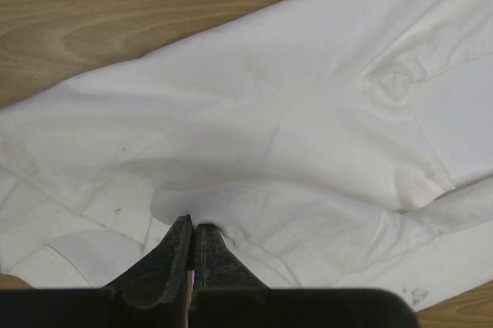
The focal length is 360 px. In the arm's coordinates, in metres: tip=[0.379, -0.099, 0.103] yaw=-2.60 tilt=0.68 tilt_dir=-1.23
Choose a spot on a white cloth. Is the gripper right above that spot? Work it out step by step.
White cloth: at (314, 119)
Going straight down, the gripper lands at: (182, 183)
Gap right in the image ~ 0.085 m
Gap up in the image ~ 0.040 m
Image right, in the arm's axes = (cos(yaw), sin(yaw)) = (cos(-2.60), sin(-2.60)) = (-0.857, -0.516)
Image up, in the arm's axes = (-sin(yaw), cos(yaw)) = (0.516, -0.857)
Move = gap right * image right + gap up * image up = 0.085 * (-0.857, -0.516) + 0.040 * (0.516, -0.857) = (-0.052, -0.078) m
Target = tip + move = (0.379, -0.099) + (-0.052, -0.078) = (0.327, -0.177) m
Distance to move = sqrt((-0.052)**2 + (-0.078)**2) = 0.094 m
Lined up (within 0.02 m)? 0.094 >= 0.02, so no
